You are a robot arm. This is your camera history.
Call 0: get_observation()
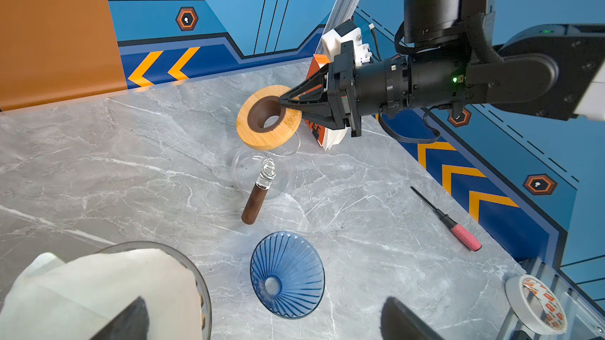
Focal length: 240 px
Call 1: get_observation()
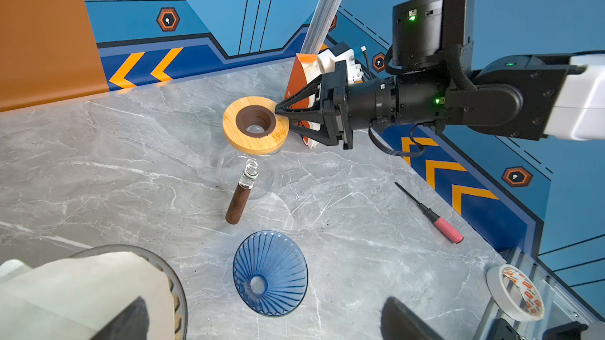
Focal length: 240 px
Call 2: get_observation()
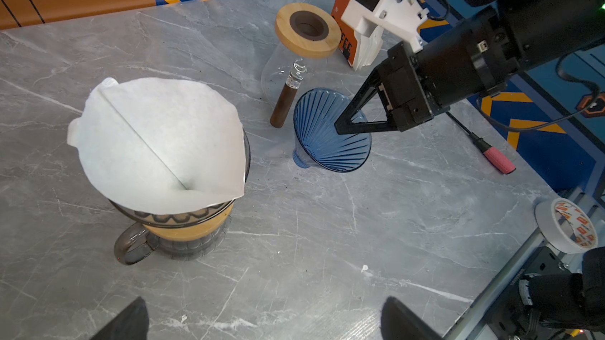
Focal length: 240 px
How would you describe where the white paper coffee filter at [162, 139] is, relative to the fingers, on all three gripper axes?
3.3 in left; 0.9 in up; 5.1 in forward

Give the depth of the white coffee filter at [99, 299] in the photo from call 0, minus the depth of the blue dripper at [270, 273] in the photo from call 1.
-8.3 in

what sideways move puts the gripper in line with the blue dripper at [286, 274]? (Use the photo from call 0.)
1.3 in right

